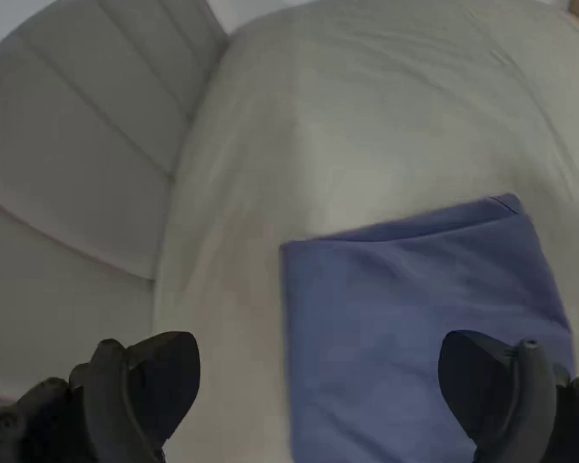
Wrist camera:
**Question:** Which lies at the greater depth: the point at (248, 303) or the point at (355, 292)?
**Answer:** point at (248, 303)

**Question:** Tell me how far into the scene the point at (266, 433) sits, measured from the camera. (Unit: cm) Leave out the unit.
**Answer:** 17.8

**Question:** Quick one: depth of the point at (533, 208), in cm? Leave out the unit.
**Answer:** 15.1

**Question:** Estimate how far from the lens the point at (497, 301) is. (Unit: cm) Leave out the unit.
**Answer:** 14.4

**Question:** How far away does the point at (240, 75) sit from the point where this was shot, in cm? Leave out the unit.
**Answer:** 42.6

